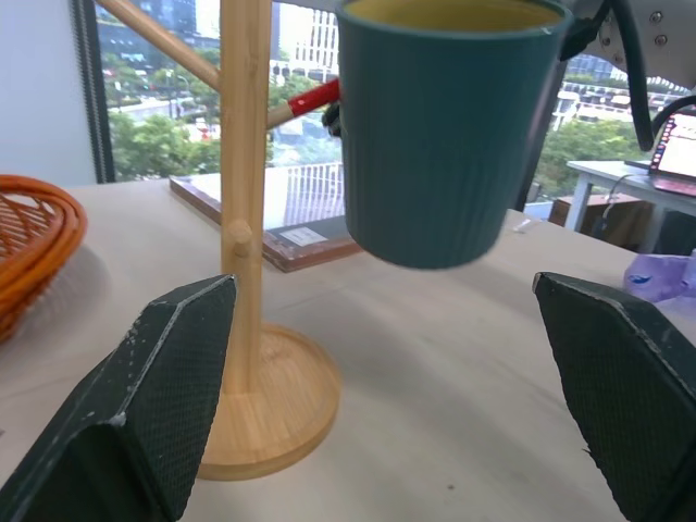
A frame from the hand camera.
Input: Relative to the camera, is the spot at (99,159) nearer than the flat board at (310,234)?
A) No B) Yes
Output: A
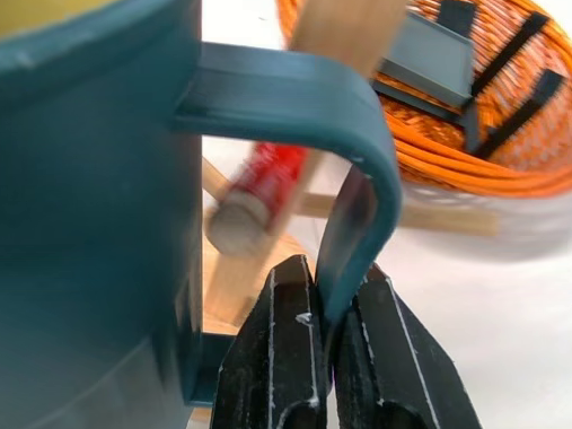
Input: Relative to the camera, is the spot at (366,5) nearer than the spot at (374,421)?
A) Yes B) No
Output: B
